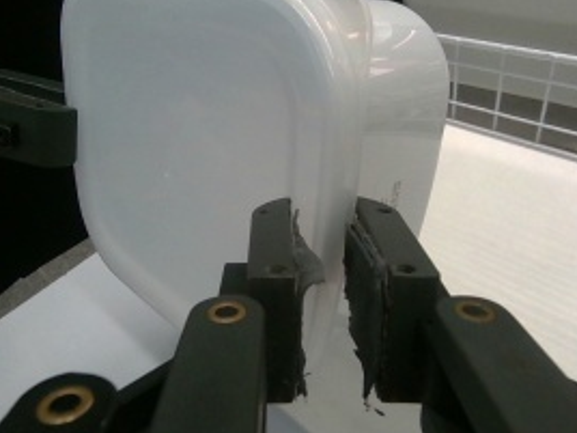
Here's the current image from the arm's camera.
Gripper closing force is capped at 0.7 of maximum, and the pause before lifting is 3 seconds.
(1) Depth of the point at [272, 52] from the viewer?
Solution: 10.6 cm
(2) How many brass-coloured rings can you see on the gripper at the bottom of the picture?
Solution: There are three brass-coloured rings.
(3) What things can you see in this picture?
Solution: I can see a translucent white plastic container, black gripper fingers with worn pads, a white wire grid, and a pale surface.
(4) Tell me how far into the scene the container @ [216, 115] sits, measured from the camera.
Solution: 14.0 cm
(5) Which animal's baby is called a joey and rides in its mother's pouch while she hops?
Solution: A kangaroo's baby is called a joey and rides in its mother's pouch.
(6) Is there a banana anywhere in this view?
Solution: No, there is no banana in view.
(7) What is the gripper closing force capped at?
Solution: 0.7 of maximum
